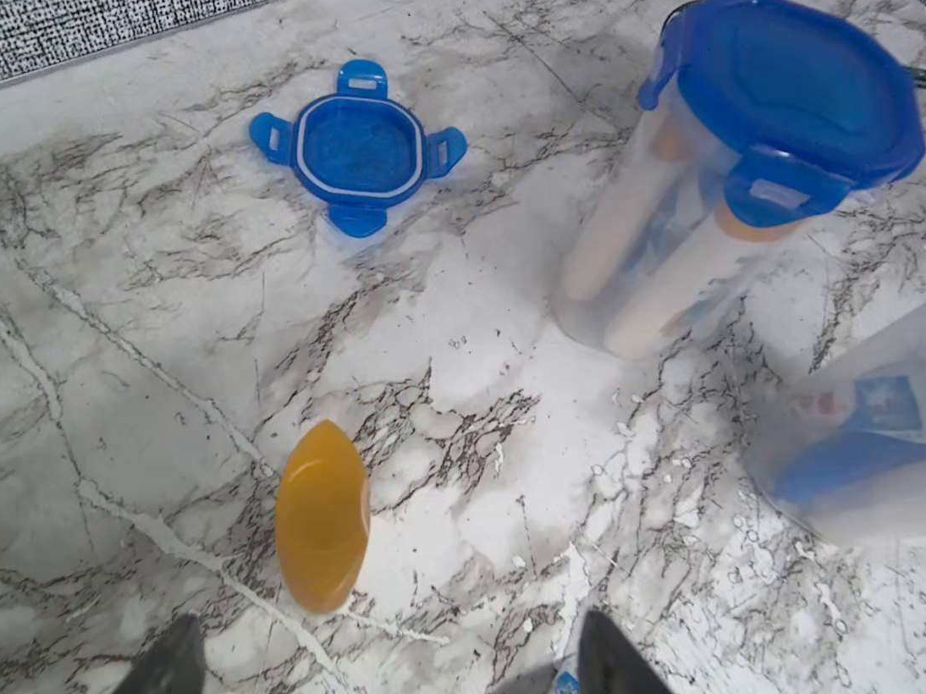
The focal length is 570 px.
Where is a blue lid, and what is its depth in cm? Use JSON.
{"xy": [793, 84], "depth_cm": 18.9}
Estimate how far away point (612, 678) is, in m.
0.079
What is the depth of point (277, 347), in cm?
27.5
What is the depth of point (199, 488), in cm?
24.1
